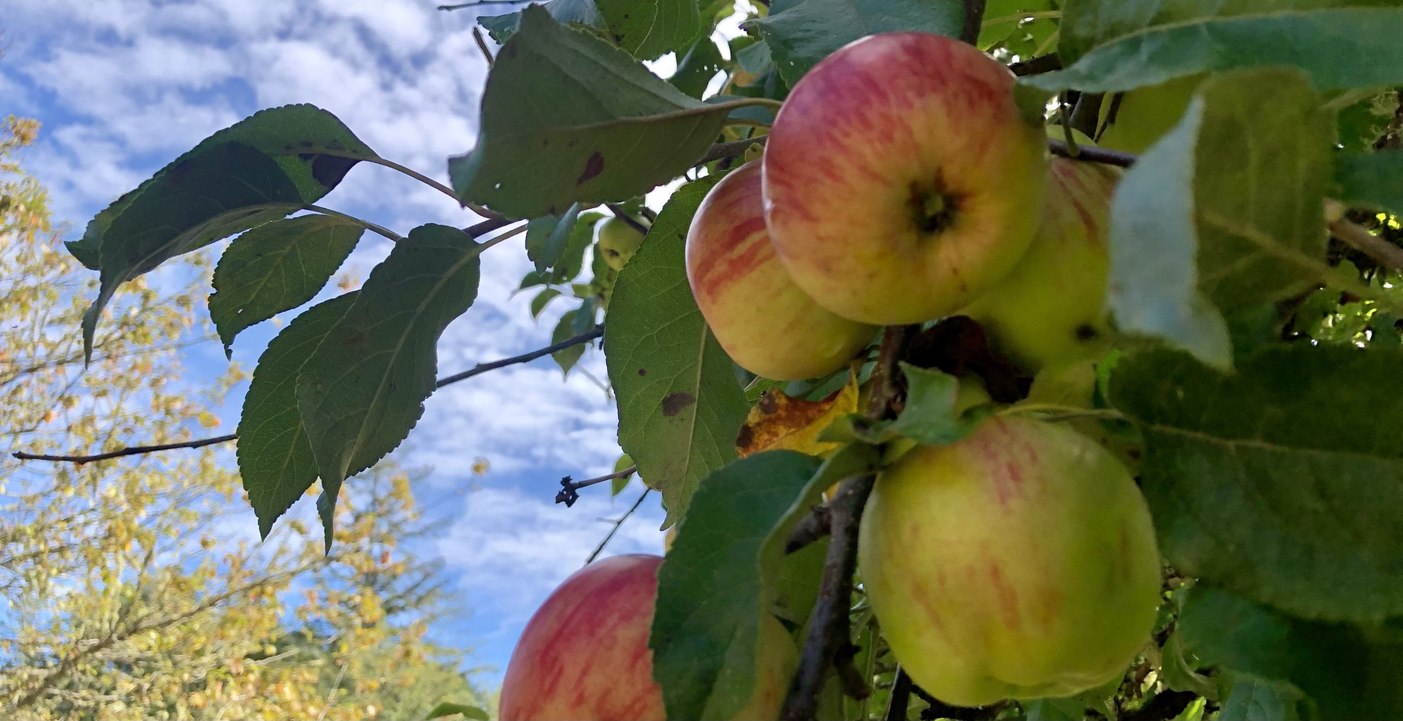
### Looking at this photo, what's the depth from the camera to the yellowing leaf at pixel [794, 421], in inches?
Roughly 10.8 in

